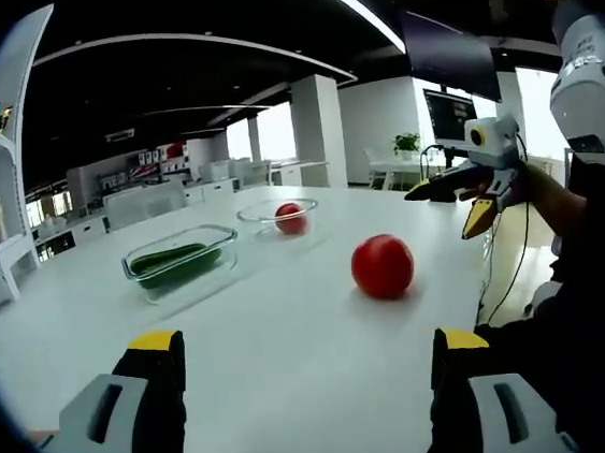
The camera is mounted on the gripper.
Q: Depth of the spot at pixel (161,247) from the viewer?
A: approx. 37 cm
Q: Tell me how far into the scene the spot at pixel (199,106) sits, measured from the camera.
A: approx. 452 cm
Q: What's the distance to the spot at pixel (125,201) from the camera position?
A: approx. 87 cm
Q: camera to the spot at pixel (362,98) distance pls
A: approx. 441 cm
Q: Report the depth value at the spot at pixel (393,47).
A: approx. 283 cm
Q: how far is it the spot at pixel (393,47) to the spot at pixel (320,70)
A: approx. 157 cm
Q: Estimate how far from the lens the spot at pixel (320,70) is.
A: approx. 379 cm
